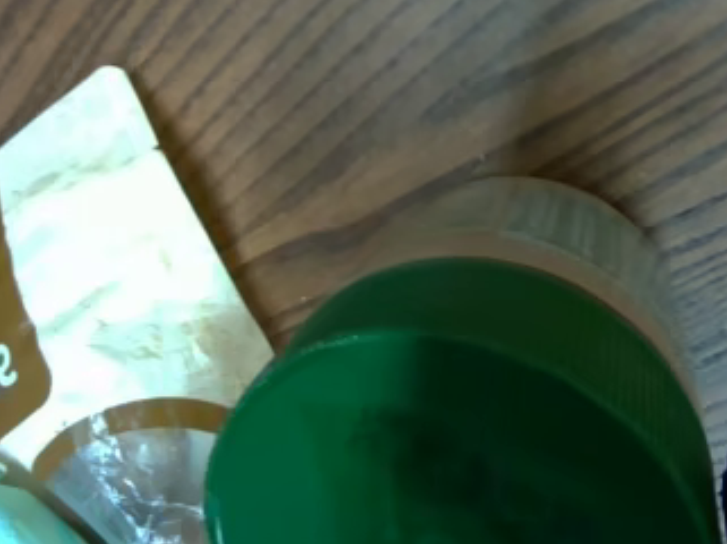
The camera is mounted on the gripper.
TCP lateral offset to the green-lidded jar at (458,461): Right: 0.010 m.
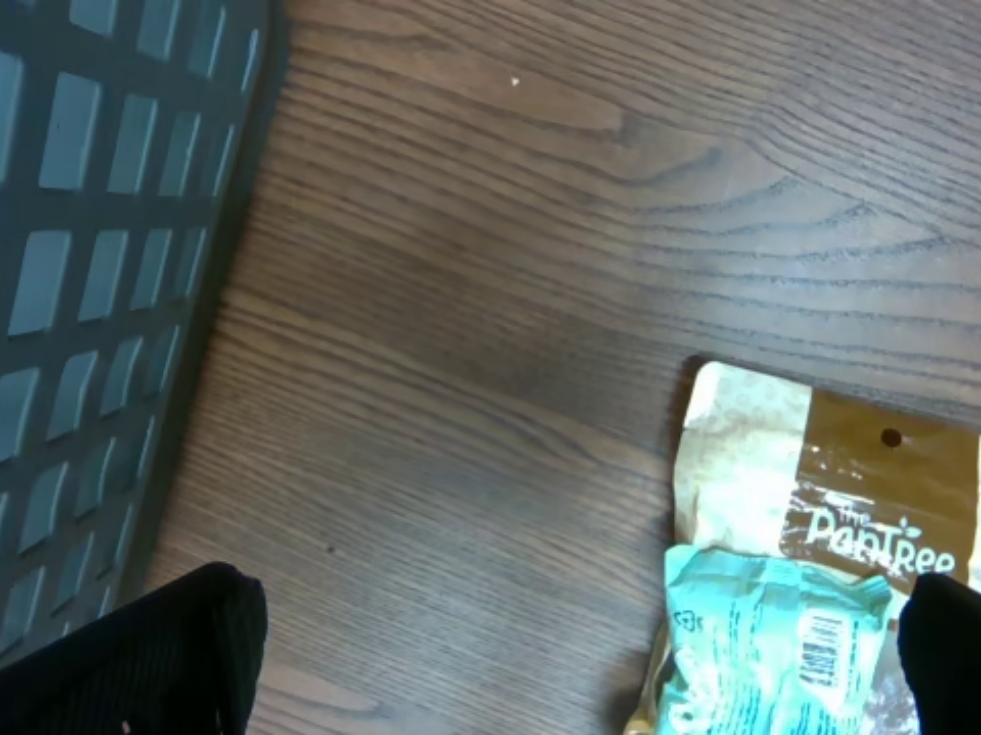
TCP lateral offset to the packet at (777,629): Right: 0.073 m.
